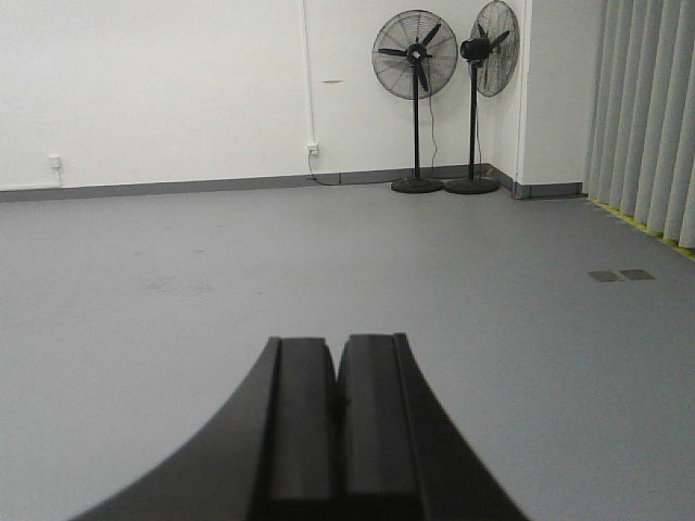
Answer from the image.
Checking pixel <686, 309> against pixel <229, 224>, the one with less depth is pixel <686, 309>.
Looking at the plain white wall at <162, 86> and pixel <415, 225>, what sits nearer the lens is pixel <415, 225>.
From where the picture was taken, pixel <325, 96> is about 403 centimeters away.
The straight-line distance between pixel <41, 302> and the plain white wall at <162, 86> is 216 centimeters.
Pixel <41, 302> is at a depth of 244 centimeters.
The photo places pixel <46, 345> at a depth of 204 centimeters.
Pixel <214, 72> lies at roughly 401 centimeters from the camera.
